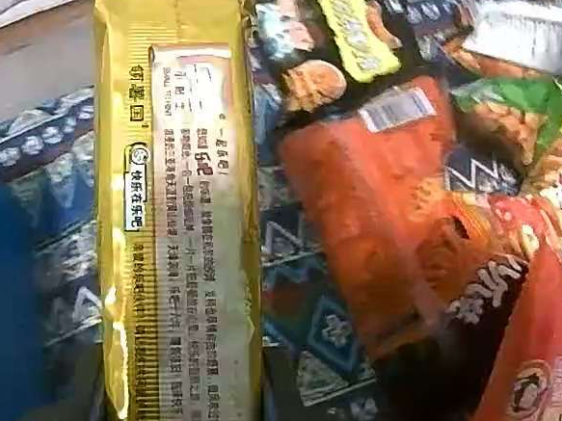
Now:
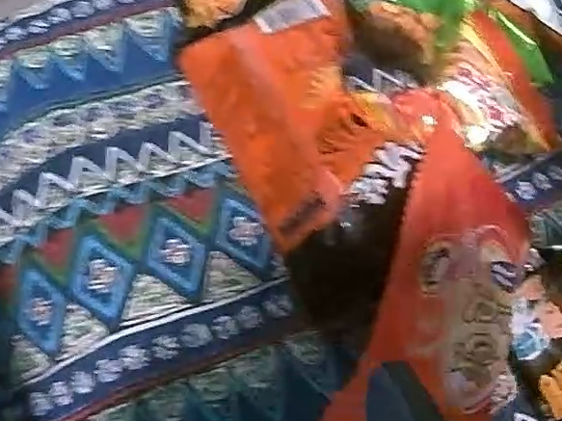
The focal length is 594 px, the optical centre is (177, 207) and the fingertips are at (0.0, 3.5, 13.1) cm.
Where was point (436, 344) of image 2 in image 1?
out of view
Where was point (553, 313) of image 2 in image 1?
out of view
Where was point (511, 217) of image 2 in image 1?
out of view
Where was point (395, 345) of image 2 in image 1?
out of view
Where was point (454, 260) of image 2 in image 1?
[543, 388]
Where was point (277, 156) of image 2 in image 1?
[377, 264]
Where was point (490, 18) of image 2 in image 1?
out of view
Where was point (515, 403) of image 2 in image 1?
out of view
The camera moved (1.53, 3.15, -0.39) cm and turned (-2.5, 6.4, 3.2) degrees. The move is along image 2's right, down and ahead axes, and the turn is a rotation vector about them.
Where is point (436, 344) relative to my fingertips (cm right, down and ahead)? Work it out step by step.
Match in image 1: out of view, so can't triangulate
Depth ~ 19.3 cm
Right of the camera ~ 9.2 cm
Down from the camera ~ 4.9 cm
From the fingertips = (right, down, depth) - fingertips = (9.2, 4.9, 19.3) - (0.0, 3.5, 13.1) = (9.2, 1.4, 6.2) cm
Between the fingers? no
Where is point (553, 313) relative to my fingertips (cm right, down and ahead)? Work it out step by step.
Match in image 1: out of view, so can't triangulate
Depth ~ 21.9 cm
Right of the camera ~ 16.5 cm
Down from the camera ~ 4.7 cm
From the fingertips = (right, down, depth) - fingertips = (16.5, 4.7, 21.9) - (0.0, 3.5, 13.1) = (16.5, 1.2, 8.8) cm
Between the fingers? no
